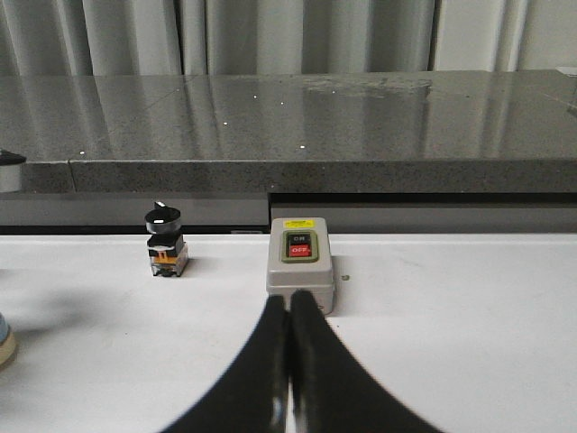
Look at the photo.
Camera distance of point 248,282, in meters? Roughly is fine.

0.45 meters.

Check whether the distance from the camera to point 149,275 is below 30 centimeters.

Nope.

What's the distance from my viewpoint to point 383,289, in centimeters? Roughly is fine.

43 centimeters.

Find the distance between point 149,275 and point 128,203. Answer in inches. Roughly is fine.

4 inches.

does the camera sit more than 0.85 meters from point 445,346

Nope.

